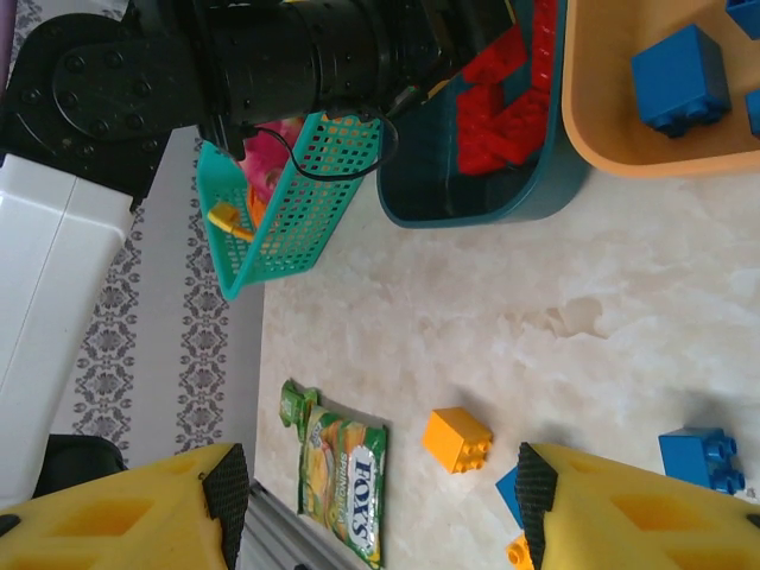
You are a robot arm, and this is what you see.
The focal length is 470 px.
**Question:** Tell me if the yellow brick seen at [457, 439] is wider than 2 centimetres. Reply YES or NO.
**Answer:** YES

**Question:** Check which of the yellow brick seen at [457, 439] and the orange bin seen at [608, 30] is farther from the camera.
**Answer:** the yellow brick

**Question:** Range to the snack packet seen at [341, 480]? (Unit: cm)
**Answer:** 47.4 centimetres

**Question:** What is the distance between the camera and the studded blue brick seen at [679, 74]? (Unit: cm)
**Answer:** 23.1 centimetres

